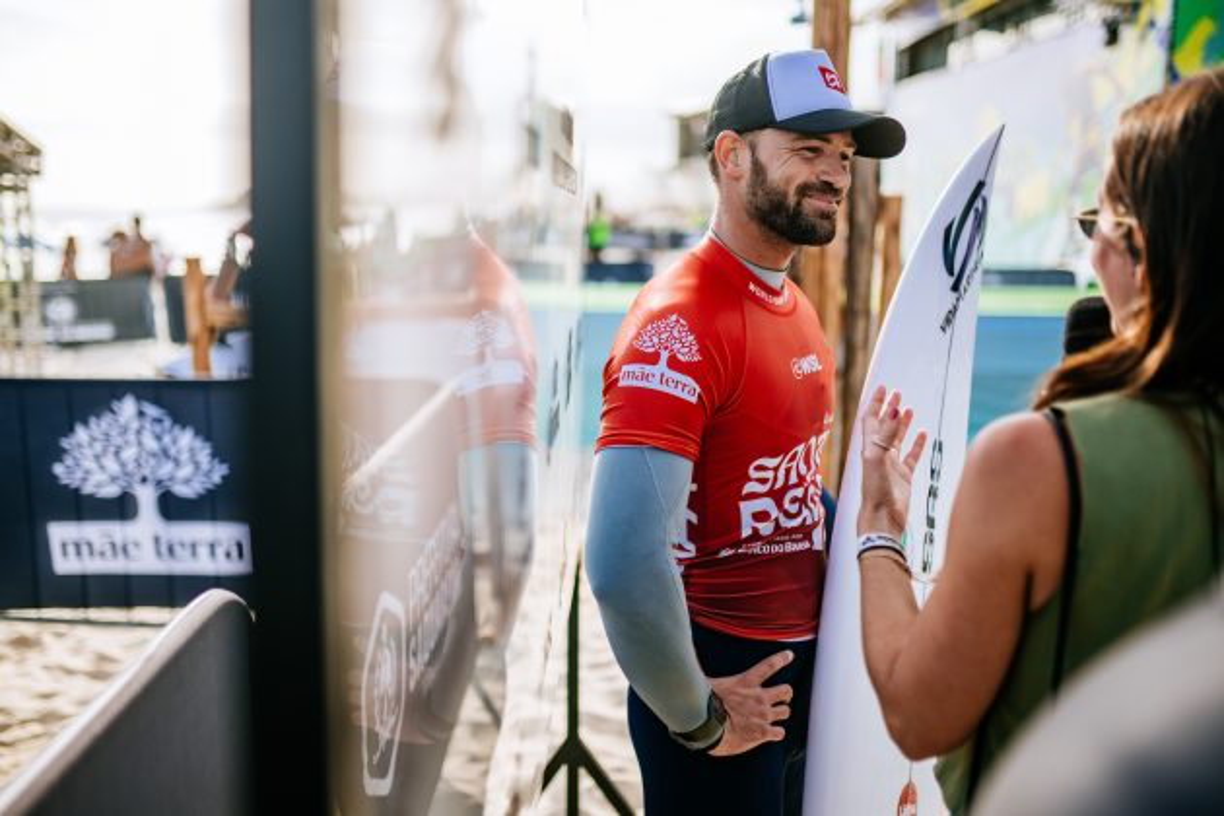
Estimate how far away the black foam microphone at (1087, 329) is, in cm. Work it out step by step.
Edge pixels: (1087, 296), (1087, 350)
True size across the view ~ 10.2 cm
Size in pixels = 350 - 296 = 54 px
Focal length ~ 950 px
Distance from the camera = focal length * true size / size in pixels = 950 * 10.2 / 54 = 179.4 cm
